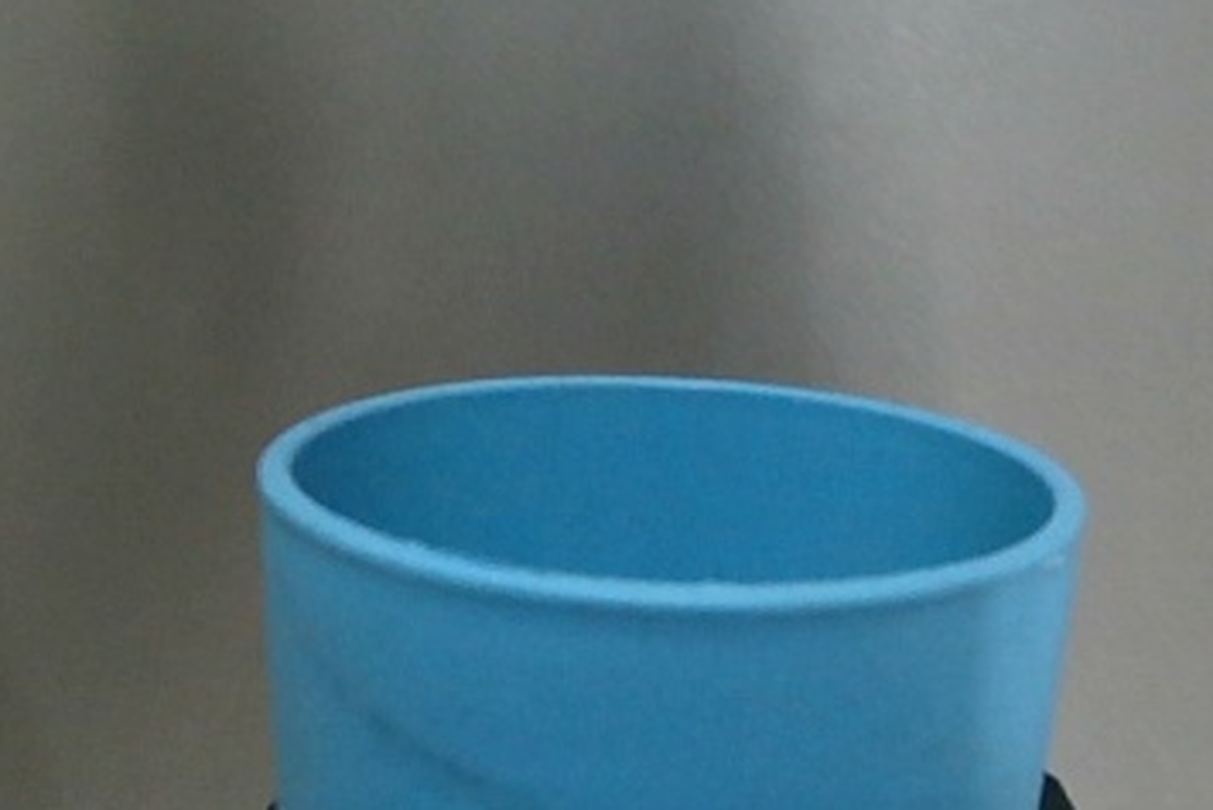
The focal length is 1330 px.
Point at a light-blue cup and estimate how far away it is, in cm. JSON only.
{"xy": [664, 675], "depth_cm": 9.8}
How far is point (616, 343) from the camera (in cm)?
25.0
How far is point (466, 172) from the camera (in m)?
0.255
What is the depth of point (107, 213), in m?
0.253
